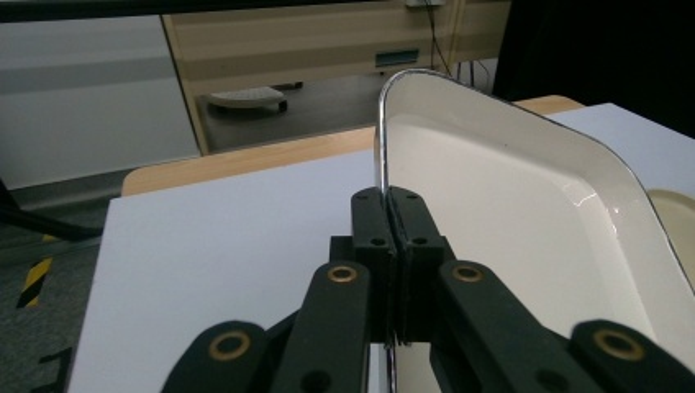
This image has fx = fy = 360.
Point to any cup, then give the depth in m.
Not visible.
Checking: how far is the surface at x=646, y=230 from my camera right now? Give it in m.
0.210 m.
